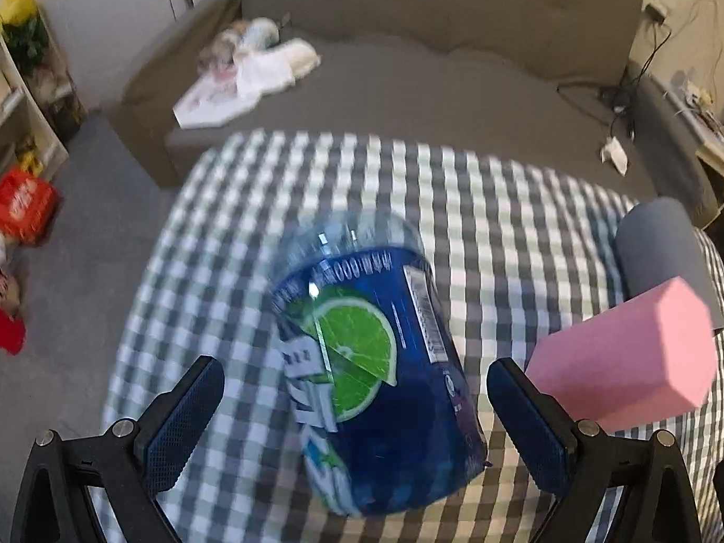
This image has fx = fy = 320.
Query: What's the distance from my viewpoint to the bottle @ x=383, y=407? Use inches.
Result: 3.6in
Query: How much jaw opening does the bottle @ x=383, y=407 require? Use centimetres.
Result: 6.0cm
